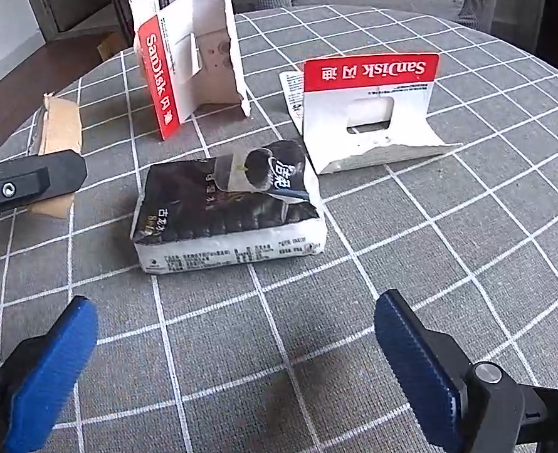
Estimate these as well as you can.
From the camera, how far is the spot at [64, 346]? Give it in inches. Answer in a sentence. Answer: The photo places the spot at [64, 346] at a depth of 3.4in.
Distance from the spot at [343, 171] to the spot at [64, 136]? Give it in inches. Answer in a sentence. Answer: The spot at [64, 136] and the spot at [343, 171] are 5.3in apart.
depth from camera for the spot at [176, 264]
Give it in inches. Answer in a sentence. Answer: The spot at [176, 264] appears at a camera distance of 5.7in.
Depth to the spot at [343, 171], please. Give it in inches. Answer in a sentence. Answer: The spot at [343, 171] sits 7.5in from the camera.
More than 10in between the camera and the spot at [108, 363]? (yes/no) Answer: No
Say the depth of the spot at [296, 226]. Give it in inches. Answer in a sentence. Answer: In this image, the depth of the spot at [296, 226] is roughly 5.6in.
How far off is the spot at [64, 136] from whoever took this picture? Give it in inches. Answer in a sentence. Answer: The spot at [64, 136] has a depth from the camera of 6.0in.
